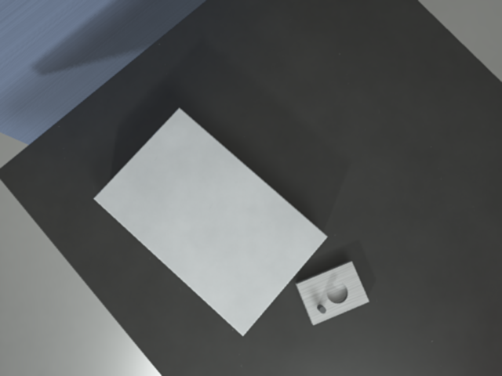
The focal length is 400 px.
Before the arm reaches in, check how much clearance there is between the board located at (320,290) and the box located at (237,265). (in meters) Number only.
0.012

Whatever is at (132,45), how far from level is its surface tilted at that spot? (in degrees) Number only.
90

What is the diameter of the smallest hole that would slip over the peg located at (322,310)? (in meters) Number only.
0.007

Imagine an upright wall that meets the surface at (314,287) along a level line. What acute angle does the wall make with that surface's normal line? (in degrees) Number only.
0

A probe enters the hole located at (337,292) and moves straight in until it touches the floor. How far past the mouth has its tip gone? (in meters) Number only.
0.008

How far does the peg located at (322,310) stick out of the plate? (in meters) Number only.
0.018

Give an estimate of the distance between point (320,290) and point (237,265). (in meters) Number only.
0.102

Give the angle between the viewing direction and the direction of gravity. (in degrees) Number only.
8

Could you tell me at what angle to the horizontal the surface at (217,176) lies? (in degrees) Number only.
0

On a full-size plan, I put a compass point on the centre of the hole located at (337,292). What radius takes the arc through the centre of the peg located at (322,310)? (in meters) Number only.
0.026

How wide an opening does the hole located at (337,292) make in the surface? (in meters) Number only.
0.024

